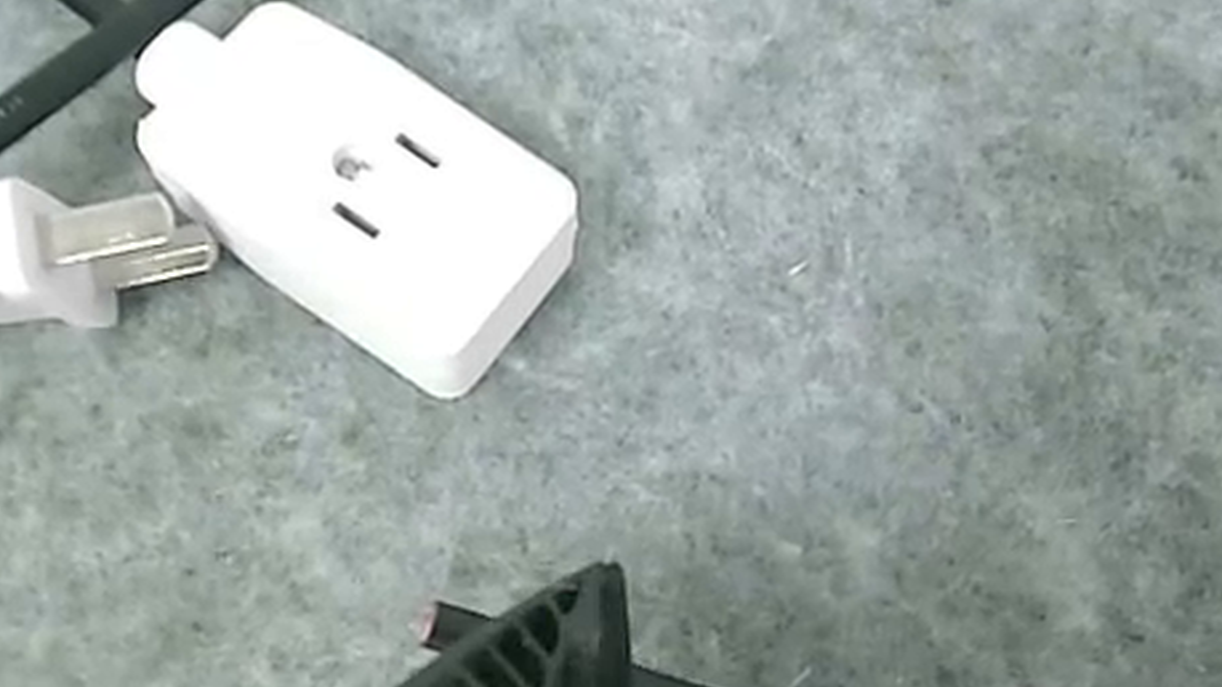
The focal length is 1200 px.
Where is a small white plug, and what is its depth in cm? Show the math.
Location: (9, 259)
Endpoints: (32, 187), (35, 317)
Span in the image = sqrt((35 - 32)^2 + (317 - 187)^2) = 130 px
True span: about 1.6 cm
Distance from the camera = focal length * true span / span in the image = 1200 * 1.6 / 130 = 14.8 cm
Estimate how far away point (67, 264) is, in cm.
14.6
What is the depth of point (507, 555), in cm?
16.5
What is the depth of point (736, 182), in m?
0.183
